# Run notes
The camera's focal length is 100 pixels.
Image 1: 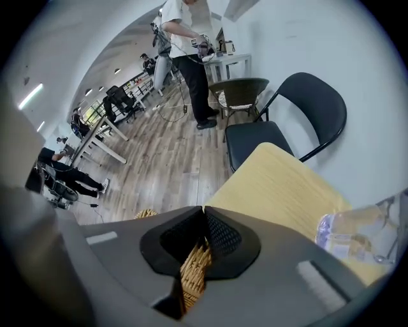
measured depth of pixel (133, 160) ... 1356 mm
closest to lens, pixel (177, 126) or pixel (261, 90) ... pixel (261, 90)
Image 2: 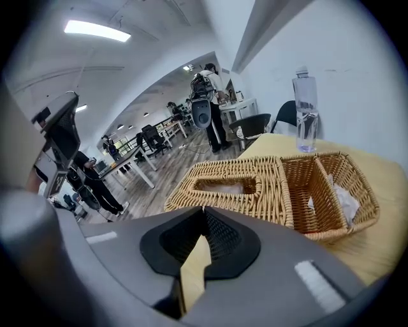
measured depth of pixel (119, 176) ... 3255 mm
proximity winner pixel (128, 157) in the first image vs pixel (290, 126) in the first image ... pixel (290, 126) in the first image
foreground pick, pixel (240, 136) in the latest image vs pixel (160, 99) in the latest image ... pixel (240, 136) in the latest image
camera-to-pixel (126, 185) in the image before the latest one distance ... 1138 mm
